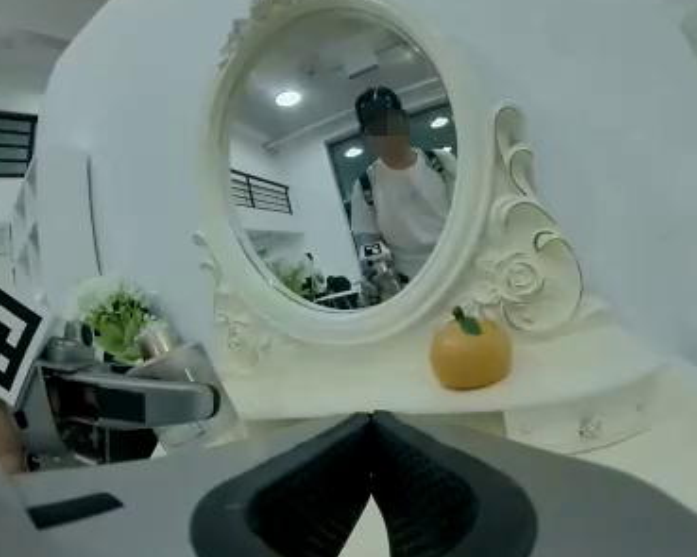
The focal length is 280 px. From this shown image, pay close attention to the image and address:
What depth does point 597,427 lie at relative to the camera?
0.686 feet

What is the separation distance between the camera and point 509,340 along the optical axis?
29.1 centimetres

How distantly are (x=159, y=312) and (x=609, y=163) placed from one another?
3.742 feet

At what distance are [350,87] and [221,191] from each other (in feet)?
1.055

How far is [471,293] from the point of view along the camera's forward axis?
14.52 inches

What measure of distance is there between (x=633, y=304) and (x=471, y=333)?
0.269 metres

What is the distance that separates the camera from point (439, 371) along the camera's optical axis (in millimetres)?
313

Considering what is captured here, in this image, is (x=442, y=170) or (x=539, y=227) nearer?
(x=539, y=227)

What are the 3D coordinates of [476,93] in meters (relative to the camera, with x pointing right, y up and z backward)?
(0.169, 0.251, -0.318)

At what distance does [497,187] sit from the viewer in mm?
332

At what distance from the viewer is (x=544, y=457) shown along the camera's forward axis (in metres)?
0.063

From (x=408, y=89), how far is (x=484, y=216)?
0.815 ft

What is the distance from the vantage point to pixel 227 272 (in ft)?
1.755

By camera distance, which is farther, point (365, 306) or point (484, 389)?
point (365, 306)

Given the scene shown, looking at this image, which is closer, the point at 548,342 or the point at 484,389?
the point at 484,389

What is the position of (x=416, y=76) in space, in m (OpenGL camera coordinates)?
(0.104, 0.327, -0.392)

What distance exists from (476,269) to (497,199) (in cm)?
9.8

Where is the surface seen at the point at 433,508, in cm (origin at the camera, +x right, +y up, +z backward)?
(2.3, -6.7, -6.7)

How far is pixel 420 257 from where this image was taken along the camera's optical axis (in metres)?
0.415

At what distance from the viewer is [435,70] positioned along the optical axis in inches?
14.37

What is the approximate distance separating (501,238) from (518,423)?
22.8 centimetres
